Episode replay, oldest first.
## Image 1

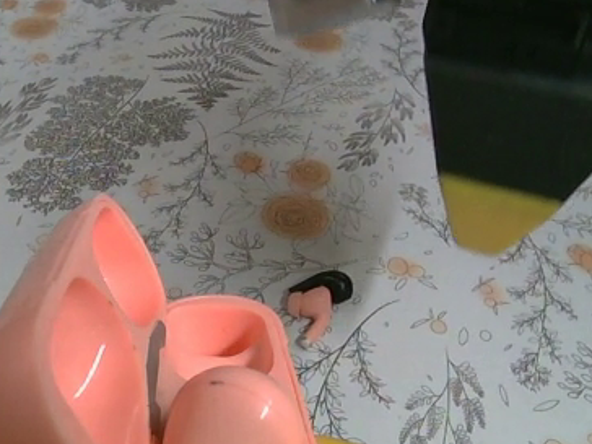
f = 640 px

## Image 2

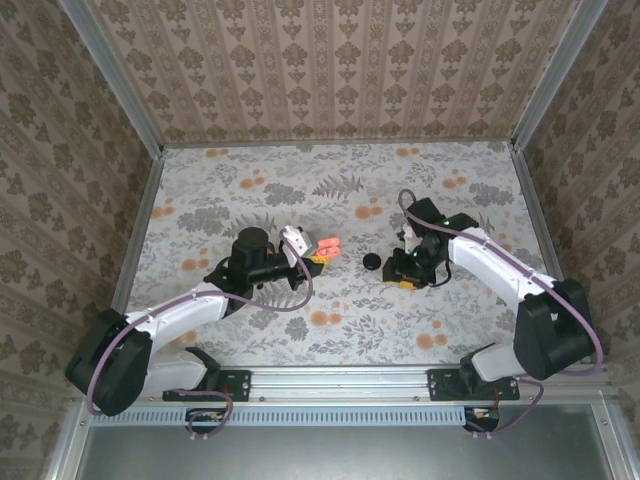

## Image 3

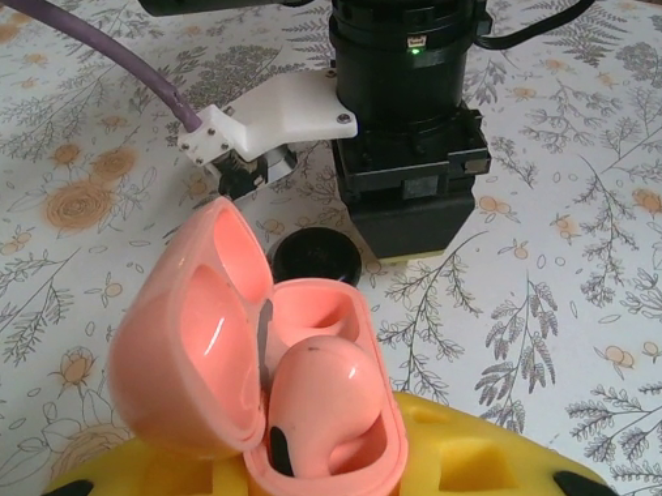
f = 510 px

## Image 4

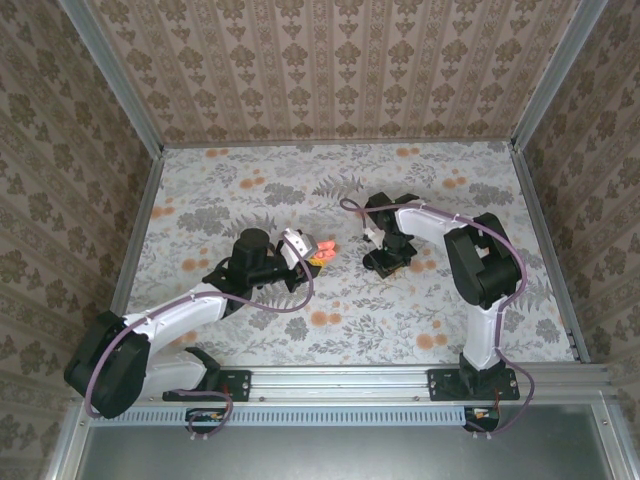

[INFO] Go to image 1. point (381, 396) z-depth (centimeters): 29.1
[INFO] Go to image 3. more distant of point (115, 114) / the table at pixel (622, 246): point (115, 114)
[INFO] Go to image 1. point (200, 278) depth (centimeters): 33.1
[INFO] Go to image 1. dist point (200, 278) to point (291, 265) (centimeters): 5.0
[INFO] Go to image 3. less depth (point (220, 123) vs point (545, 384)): point (220, 123)
